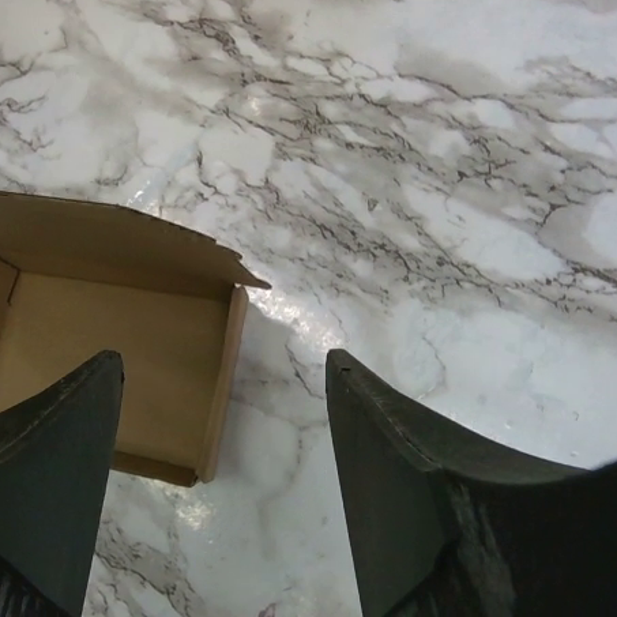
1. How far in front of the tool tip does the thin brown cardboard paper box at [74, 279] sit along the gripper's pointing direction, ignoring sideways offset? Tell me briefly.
10.1 cm or so.
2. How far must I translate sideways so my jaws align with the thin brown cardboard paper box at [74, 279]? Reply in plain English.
For the thin brown cardboard paper box at [74, 279]: 8.0 cm to the left.
